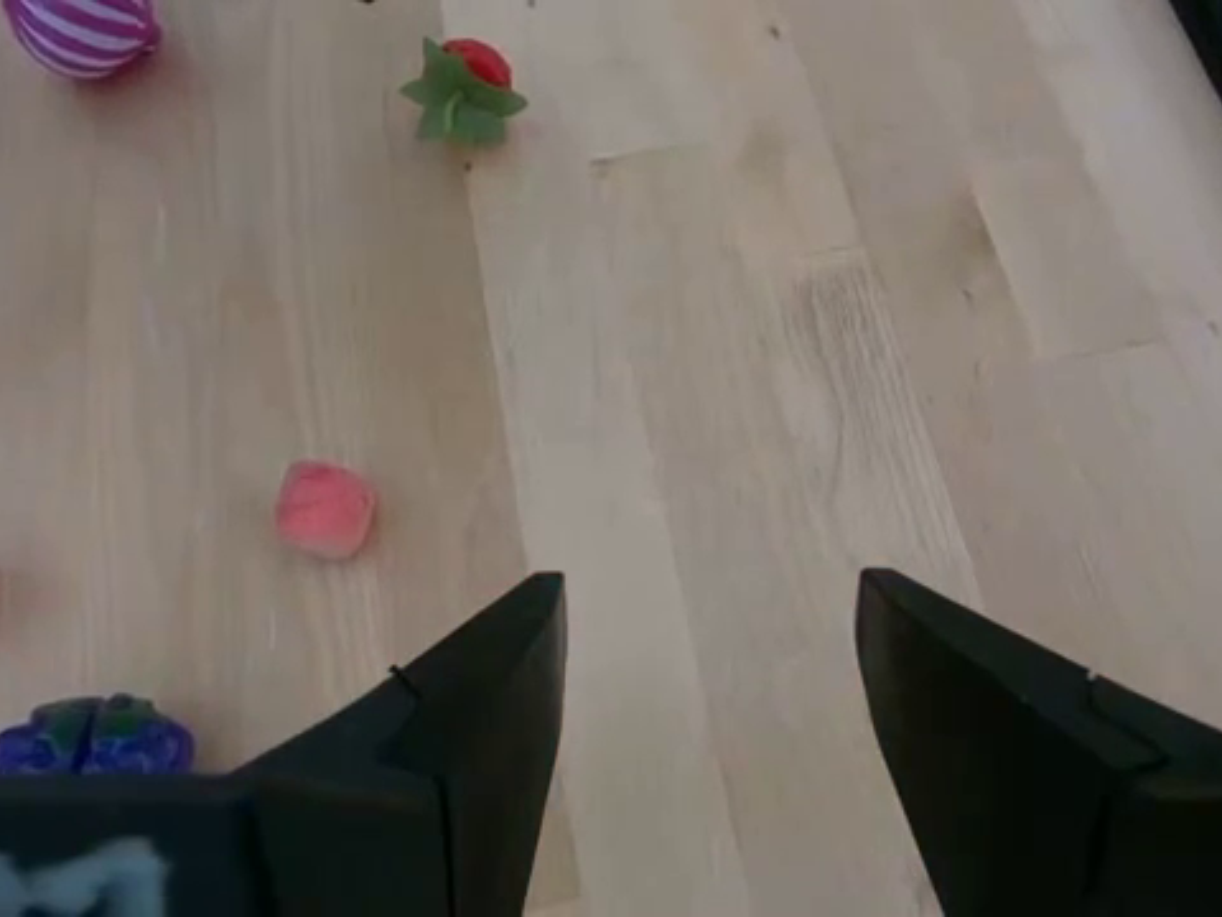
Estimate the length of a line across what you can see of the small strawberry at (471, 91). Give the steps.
Physical span ≈ 4.0 cm
Opposite edges: (403, 91), (515, 91)
Span in pixels = 515 - 403 = 112 px
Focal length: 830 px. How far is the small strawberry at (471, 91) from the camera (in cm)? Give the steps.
Depth = focal length · physical span / span in pixels = 830 · 4.0 / 112 = 29.6 cm
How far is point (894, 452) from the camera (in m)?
0.278
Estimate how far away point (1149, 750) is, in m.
0.061
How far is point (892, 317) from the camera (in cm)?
29.5
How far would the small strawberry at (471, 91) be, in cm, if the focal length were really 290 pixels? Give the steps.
Depth = focal length · physical span / span in pixels = 290 · 4.0 / 112 = 10.4 cm
